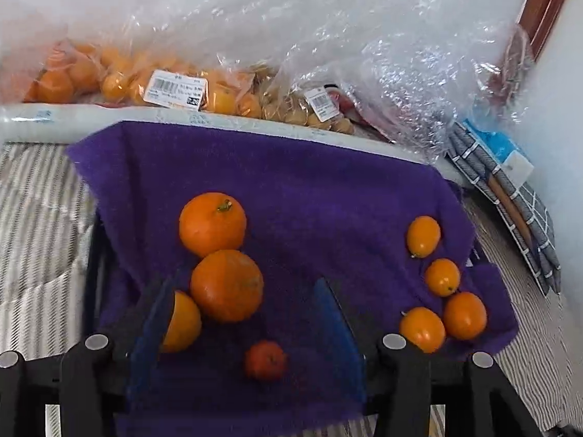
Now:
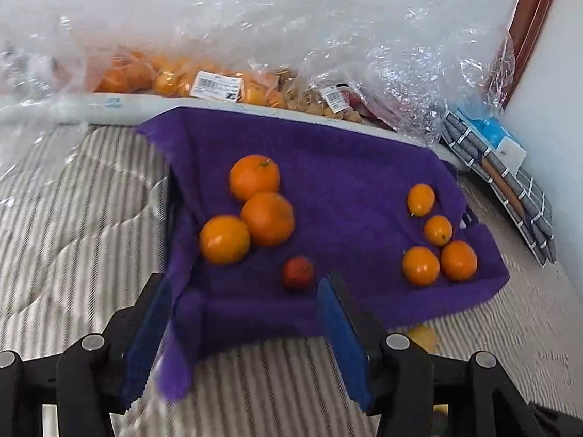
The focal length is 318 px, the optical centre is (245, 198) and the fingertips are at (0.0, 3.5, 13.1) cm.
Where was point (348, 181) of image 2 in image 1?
[335, 214]
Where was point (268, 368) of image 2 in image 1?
out of view
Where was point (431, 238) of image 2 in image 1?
[435, 288]
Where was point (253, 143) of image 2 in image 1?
[216, 167]
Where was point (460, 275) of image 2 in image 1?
[467, 334]
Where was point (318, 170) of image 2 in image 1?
[298, 200]
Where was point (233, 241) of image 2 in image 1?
[178, 326]
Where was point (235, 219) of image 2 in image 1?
[181, 294]
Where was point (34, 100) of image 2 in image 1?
out of view
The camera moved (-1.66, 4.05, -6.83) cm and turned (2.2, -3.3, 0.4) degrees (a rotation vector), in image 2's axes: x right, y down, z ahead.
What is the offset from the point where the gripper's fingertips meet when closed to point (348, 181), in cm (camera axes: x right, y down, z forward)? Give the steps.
In image 1: (335, 214)
Lens distortion: small
Corrected for the turn = (335, 214) rotated by (-2.2, 3.3, -0.4) degrees = (356, 226)
Shift in y = 226 - 181 = 45 px
Pixels from centre = 226 - 198 = 28 px
Depth = (focal length * move down - pixels from centre * move ahead) / shift = (318 * 4.05 - 28 * (-6.83)) / 45 = (1287.9 - (-191.24)) / 45 = 1479.14 / 45 = 32.9 cm
Right of the camera ~ 11.1 cm
Down from the camera ~ -1.8 cm
Offset = (right, down, depth) - fingertips = (11.1, -1.8, 32.9) - (0.0, 3.5, 13.1) = (11.1, -5.3, 19.8) cm
Between the fingers? no
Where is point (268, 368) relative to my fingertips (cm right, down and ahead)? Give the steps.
In image 1: out of view, so can't triangulate
Depth ~ 18.1 cm
Right of the camera ~ 1.4 cm
Down from the camera ~ 10.8 cm
Offset = (right, down, depth) - fingertips = (1.4, 10.8, 18.1) - (0.0, 3.5, 13.1) = (1.4, 7.3, 5.0) cm
Between the fingers? no
